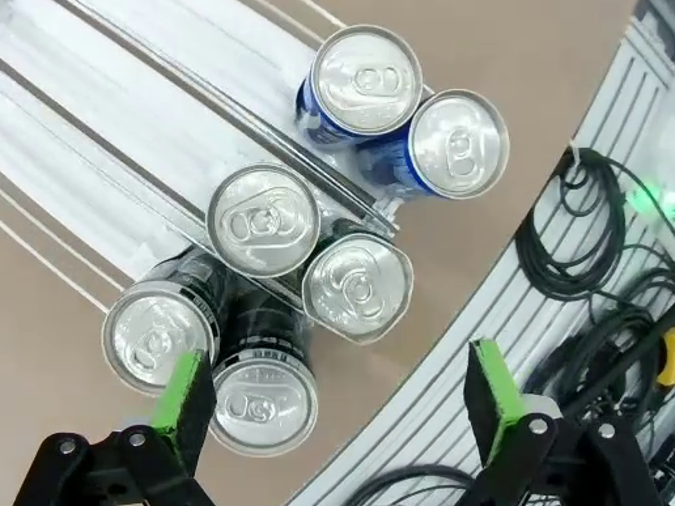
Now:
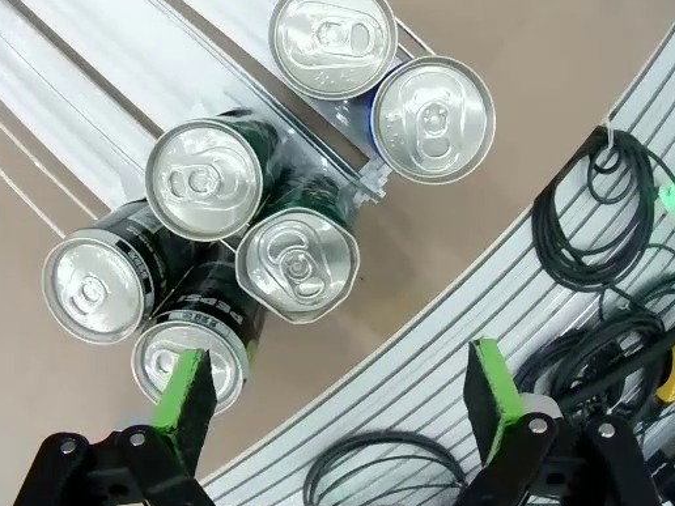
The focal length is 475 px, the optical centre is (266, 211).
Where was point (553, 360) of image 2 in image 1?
[556, 369]
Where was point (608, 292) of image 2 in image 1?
[596, 296]
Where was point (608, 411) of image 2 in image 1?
[616, 407]
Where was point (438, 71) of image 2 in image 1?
[456, 102]
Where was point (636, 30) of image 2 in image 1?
[591, 51]
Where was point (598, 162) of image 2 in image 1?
[568, 180]
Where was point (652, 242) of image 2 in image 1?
[627, 243]
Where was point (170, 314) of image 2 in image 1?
[240, 355]
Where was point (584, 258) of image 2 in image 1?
[568, 269]
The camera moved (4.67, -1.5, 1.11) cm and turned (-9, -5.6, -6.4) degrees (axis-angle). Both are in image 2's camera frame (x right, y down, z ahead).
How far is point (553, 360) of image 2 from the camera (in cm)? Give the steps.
Match in image 1: (556, 369)
Lens distortion: too large to triangulate
Estimated depth ≈ 47.5 cm
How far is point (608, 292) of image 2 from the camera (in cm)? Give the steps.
Match in image 1: (596, 296)
Lens distortion: too large to triangulate
Estimated depth ≈ 45.9 cm
